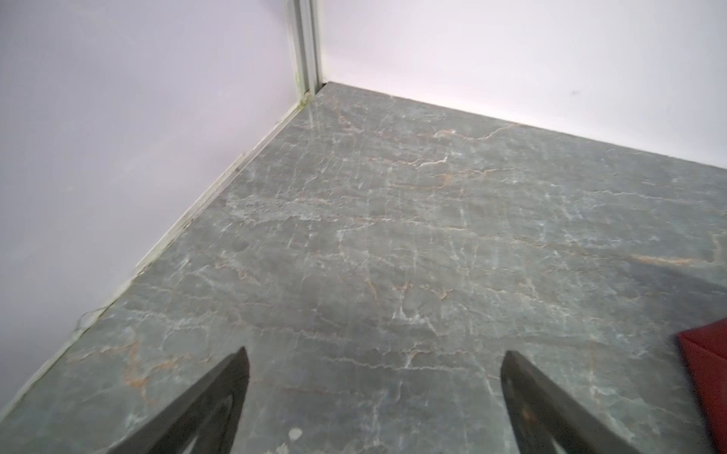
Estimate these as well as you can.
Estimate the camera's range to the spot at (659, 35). 29.4 cm
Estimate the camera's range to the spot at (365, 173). 29.4 cm
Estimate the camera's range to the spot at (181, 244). 22.9 cm
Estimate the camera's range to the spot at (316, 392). 16.5 cm
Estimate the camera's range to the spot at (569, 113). 36.6 cm
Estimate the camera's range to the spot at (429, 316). 19.8 cm
